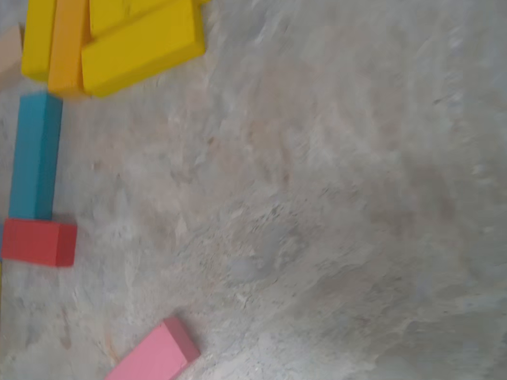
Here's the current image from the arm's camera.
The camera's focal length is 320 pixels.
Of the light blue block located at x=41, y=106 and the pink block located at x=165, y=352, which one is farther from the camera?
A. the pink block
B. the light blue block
B
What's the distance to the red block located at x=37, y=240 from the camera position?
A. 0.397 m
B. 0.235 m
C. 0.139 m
B
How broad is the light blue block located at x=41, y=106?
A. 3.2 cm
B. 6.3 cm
A
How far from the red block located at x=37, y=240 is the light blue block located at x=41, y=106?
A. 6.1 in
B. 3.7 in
B
